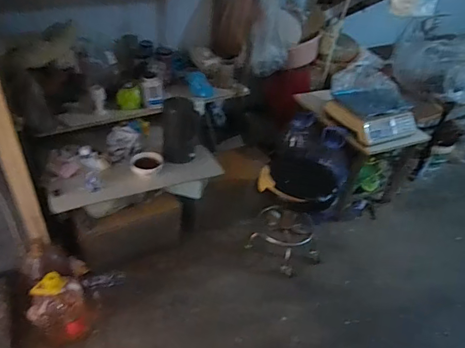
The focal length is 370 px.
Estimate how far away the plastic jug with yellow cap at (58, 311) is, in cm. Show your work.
Edges: (57, 272), (57, 343)
Physical size ≈ 25.0 cm
Size in pixels = 343 − 272 = 71 px
Distance from the camera = focal length × physical size / size in pixels = 370 × 25.0 / 71 = 130.3 cm
